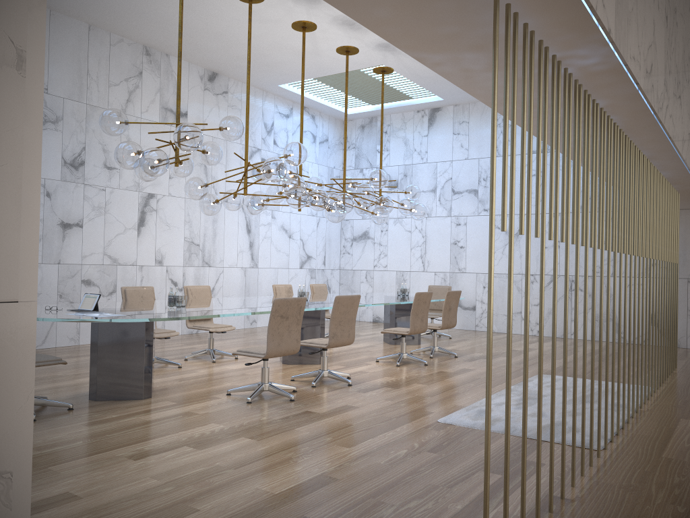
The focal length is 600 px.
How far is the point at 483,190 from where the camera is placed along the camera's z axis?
1295 centimetres

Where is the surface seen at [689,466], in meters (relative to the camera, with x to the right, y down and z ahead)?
(2.35, 1.41, 4.07)

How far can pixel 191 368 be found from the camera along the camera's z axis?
7.42 m

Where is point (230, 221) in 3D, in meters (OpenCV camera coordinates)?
(-2.27, -0.74, 11.89)

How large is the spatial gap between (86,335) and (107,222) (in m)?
1.81

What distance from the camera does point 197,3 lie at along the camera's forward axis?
8.50 metres

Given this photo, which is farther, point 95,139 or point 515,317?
point 515,317

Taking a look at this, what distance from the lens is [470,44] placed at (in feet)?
10.5

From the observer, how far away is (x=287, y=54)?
10438mm

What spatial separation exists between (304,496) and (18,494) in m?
2.97

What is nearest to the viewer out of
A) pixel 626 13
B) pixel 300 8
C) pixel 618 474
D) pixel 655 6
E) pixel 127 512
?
pixel 127 512

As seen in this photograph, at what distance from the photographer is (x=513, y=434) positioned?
187 inches

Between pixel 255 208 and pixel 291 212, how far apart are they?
560 centimetres

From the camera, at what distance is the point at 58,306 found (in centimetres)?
603

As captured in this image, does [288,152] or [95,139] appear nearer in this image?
[288,152]

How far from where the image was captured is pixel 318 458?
13.3 feet

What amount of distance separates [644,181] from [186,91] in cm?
811

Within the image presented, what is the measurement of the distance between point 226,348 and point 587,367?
209 inches

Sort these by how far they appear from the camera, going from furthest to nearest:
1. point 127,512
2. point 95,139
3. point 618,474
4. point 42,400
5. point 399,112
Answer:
point 399,112, point 95,139, point 42,400, point 618,474, point 127,512

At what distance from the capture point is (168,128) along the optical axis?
10.6m

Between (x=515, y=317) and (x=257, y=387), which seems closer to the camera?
(x=257, y=387)

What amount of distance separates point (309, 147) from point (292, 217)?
1.78 meters

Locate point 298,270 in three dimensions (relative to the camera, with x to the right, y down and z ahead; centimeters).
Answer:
(-107, 25, 1367)
